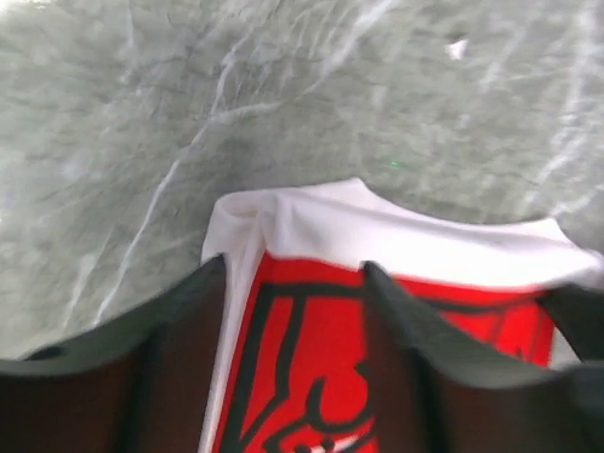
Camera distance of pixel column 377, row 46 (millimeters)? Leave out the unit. 205
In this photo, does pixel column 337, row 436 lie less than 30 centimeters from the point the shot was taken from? Yes.
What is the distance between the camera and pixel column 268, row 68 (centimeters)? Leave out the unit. 18.9
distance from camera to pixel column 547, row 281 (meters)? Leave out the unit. 0.281
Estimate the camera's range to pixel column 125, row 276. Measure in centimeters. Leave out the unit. 19.6
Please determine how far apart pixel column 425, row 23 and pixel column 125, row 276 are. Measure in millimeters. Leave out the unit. 171
